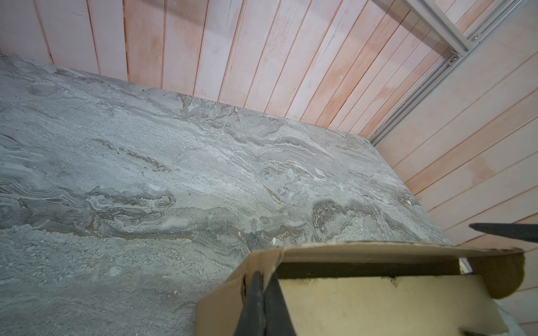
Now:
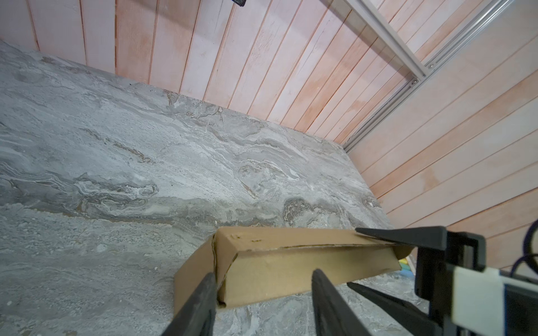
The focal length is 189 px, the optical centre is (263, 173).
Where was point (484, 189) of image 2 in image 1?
out of view
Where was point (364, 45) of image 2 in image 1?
[394, 22]
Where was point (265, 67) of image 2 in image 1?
[282, 59]
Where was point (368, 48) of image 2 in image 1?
[398, 25]
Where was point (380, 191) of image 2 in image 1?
[417, 187]
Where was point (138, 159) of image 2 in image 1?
[153, 168]
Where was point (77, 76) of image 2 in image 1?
[90, 86]
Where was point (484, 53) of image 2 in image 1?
out of view
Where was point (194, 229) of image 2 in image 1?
[216, 243]
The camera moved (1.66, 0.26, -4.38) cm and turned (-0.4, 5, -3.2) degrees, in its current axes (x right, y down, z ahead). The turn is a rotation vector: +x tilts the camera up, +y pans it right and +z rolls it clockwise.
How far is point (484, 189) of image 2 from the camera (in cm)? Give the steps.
Same point in image 1: out of view, so can't triangulate
Depth by eye: about 57.7 cm
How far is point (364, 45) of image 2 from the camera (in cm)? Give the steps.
Same point in image 1: (394, 22)
Lens distortion: small, but non-square pixels can throw off triangulation
Depth by eye: about 58.6 cm
